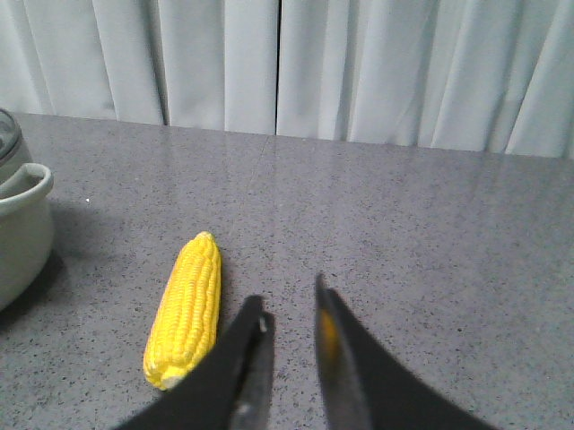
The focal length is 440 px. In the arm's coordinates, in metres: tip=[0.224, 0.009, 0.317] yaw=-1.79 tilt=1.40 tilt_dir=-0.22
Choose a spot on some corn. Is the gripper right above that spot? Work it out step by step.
Corn: at (186, 309)
Going straight down, the gripper lands: below the image
Error right in the image ≈ -0.079 m
Error up in the image ≈ 0.171 m
Image right, in the arm's axes = (cos(yaw), sin(yaw)) = (cos(-1.79), sin(-1.79)) = (-0.217, -0.976)
Image up, in the arm's axes = (-sin(yaw), cos(yaw)) = (0.976, -0.217)
Move = error right * image right + error up * image up = -0.079 * (-0.217, -0.976) + 0.171 * (0.976, -0.217) = (0.184, 0.040) m
Target = tip + move = (0.224, 0.009) + (0.184, 0.040) = (0.408, 0.049) m
Length of the move = sqrt(0.184^2 + 0.040^2) = 0.188 m
Lined up (within 0.02 m)? 0.188 >= 0.02, so no
